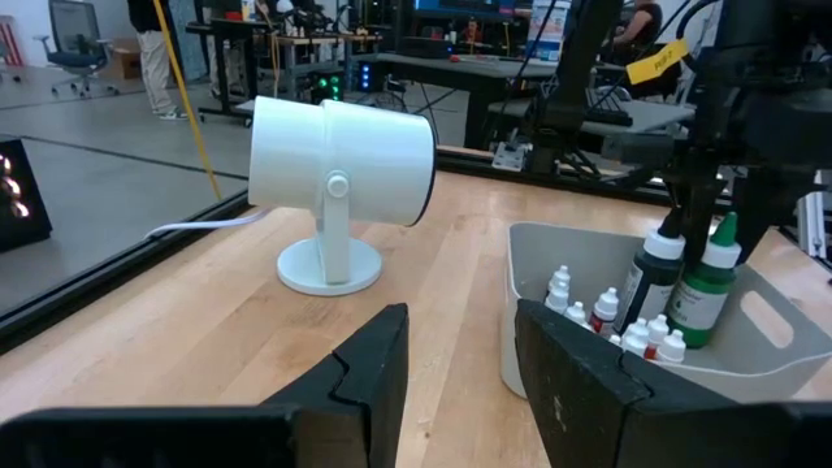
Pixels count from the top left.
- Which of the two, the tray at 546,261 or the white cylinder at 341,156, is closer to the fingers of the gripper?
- the white cylinder
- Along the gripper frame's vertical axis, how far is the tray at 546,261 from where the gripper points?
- 95 mm down
